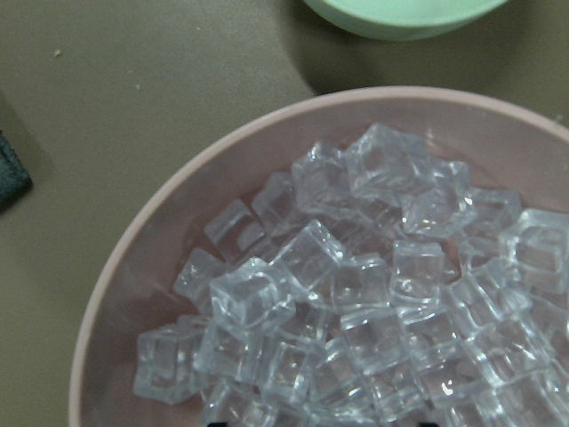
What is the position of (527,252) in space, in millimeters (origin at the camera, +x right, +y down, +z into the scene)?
(90, 15, 153)

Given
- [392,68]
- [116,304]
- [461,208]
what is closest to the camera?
[116,304]

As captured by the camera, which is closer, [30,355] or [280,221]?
[280,221]

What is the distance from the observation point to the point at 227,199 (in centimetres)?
15.7

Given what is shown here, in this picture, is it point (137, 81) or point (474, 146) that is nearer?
point (474, 146)

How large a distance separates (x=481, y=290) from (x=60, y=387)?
222mm

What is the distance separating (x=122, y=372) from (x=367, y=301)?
9.7 centimetres

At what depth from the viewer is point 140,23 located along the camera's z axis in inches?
9.05

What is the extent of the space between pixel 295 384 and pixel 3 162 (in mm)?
191

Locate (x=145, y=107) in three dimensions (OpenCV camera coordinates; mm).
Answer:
(-78, -58, 229)

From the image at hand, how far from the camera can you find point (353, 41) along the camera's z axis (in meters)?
0.224

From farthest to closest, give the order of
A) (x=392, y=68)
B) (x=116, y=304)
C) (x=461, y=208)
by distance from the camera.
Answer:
(x=392, y=68) → (x=461, y=208) → (x=116, y=304)

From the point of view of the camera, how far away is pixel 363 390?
16.7 cm

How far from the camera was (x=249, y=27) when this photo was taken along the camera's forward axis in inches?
8.95

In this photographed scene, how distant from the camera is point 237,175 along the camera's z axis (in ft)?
0.483

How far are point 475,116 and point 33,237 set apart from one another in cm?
22.9

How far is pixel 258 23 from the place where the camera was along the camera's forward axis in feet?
0.745

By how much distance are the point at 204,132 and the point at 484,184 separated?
0.143 m

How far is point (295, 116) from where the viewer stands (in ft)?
0.411

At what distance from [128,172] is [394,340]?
0.163m

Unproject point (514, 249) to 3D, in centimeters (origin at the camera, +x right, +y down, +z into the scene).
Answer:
(8.6, 1.4, 15.5)

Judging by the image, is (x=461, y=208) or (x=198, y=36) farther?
(x=198, y=36)

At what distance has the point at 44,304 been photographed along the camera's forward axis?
229mm
